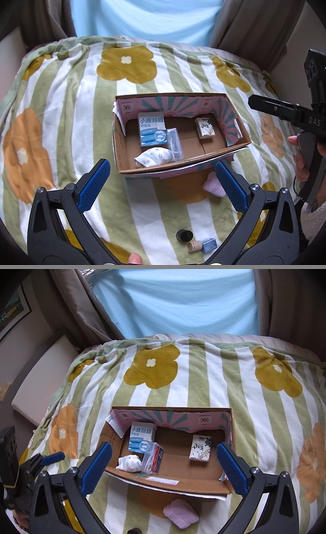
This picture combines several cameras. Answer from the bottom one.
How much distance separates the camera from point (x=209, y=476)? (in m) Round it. 0.25 meters
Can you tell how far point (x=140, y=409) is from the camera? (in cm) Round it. 30 centimeters
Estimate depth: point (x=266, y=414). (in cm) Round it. 28 centimeters
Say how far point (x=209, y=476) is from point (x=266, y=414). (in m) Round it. 0.25 meters
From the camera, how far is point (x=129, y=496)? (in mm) 270 millimeters
